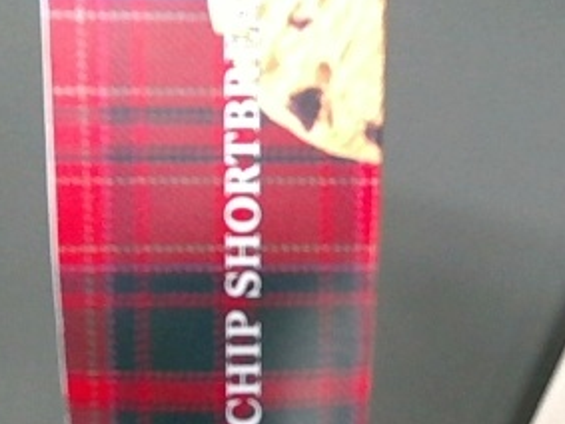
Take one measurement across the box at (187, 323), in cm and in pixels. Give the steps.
True size: about 3.8 cm
Edge pixels: (58, 323), (374, 323)
Size in the image = 374 - 58 = 316 px
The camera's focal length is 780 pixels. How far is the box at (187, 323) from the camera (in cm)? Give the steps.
Depth = focal length * true size / size in the image = 780 * 3.8 / 316 = 9.4 cm
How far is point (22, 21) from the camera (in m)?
0.43
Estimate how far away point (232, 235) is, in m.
0.09
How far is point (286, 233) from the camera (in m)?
0.09
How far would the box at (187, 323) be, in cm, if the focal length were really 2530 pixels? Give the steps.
Depth = focal length * true size / size in the image = 2530 * 3.8 / 316 = 30.4 cm
